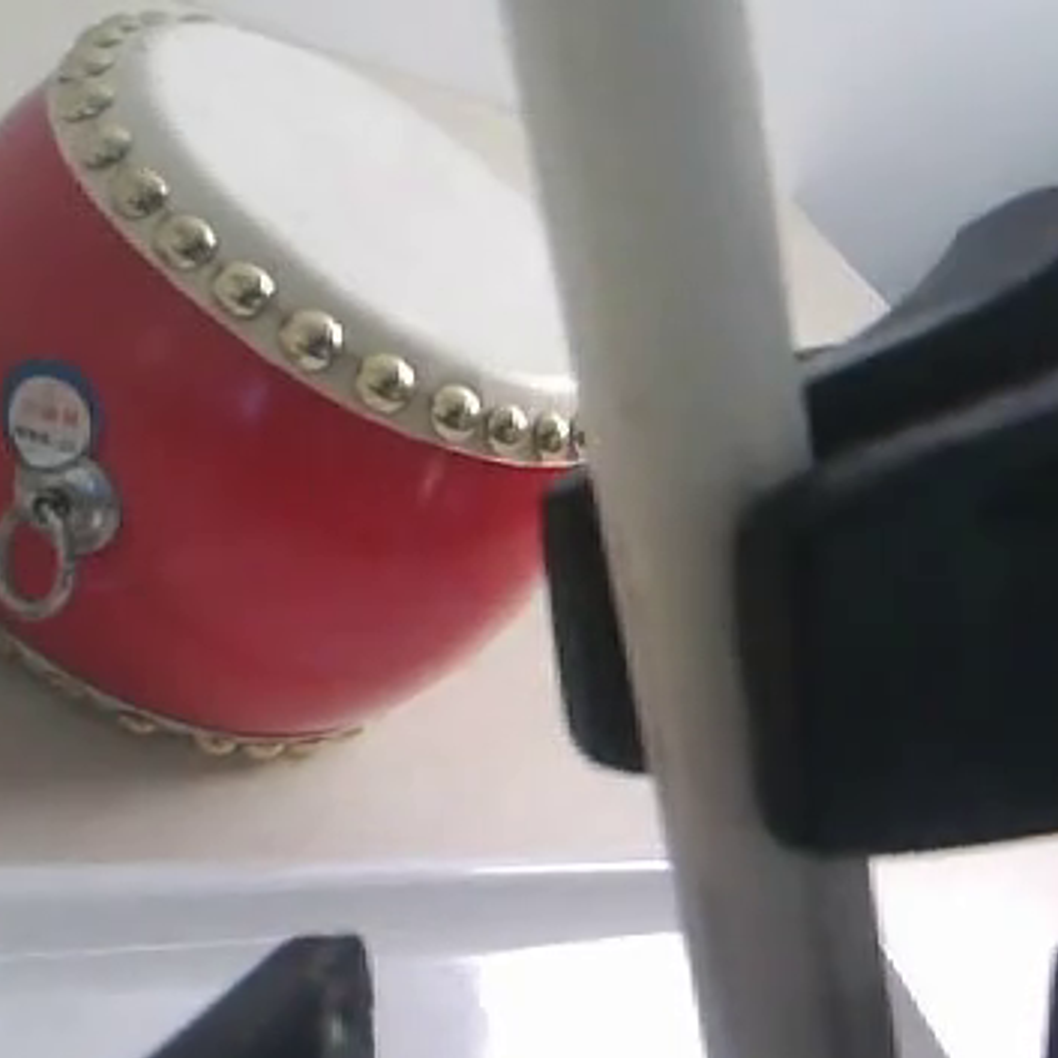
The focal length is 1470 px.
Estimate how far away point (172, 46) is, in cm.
27.5
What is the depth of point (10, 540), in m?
0.259
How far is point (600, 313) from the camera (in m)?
0.092
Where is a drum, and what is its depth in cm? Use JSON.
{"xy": [232, 397], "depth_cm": 24.8}
